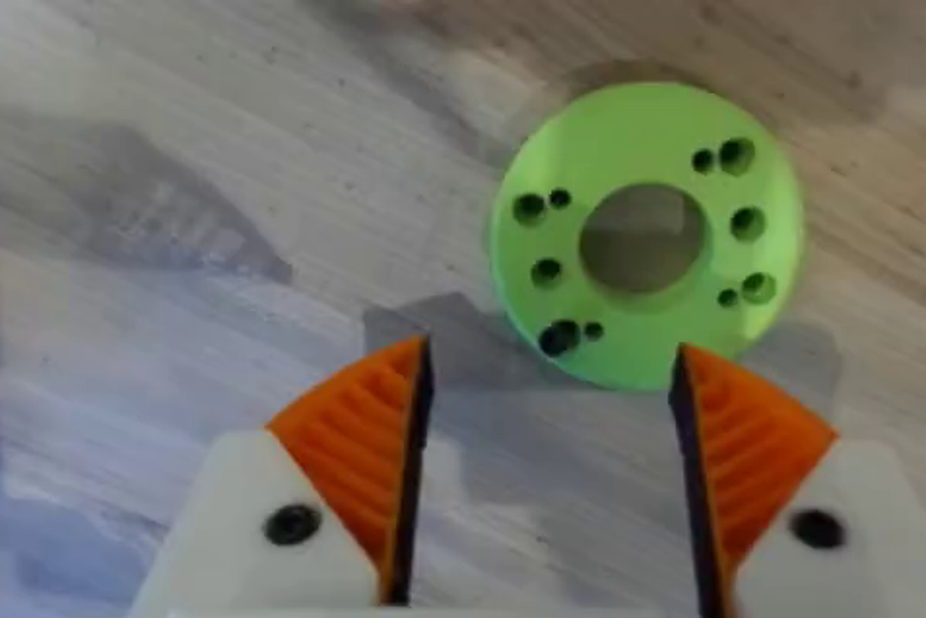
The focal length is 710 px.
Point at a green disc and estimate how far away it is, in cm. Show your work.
Location: (641, 133)
Edge pixels: (503, 303), (788, 160)
Size in the image = √((788 - 503)² + (303 - 160)²) = 319 px
Real size ≈ 8.8 cm
Depth = focal length · real size / size in the image = 710 · 8.8 / 319 = 19.6 cm
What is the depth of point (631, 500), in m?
0.255
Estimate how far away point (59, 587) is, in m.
0.277
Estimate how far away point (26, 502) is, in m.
0.263
